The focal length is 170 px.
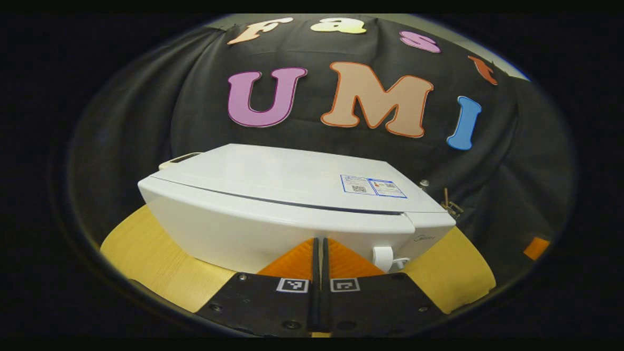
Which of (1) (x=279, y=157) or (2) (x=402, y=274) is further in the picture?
(1) (x=279, y=157)

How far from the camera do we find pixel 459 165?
46.1cm

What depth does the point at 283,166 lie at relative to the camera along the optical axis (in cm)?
25.9

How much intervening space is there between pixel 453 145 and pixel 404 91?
29.0 centimetres

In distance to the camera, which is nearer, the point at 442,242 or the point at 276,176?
the point at 276,176

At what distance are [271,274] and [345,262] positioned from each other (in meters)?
0.052

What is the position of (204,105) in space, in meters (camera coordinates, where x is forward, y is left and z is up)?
(0.544, 0.457, 0.334)

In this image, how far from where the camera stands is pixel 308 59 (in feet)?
1.387

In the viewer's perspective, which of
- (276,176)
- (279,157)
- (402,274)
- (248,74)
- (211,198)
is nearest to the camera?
(402,274)

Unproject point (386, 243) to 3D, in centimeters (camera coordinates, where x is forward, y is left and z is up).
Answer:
(14.5, -7.4, -7.7)

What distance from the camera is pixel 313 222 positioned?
14.0cm

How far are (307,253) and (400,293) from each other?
7.6 centimetres

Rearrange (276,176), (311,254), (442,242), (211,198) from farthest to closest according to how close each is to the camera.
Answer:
(442,242)
(276,176)
(211,198)
(311,254)

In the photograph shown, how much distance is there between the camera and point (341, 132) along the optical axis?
0.501 meters

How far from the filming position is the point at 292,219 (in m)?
0.141

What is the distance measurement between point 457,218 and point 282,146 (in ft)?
2.293

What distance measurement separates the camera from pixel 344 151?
0.524 metres

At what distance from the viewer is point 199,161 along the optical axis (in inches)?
9.26

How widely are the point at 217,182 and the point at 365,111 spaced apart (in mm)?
455

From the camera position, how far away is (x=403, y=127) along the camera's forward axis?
461 mm

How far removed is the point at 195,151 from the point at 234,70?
0.421 metres

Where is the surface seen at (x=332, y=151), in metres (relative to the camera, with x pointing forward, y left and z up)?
(0.532, -0.064, 0.087)

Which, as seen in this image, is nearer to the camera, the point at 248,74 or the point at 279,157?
the point at 279,157
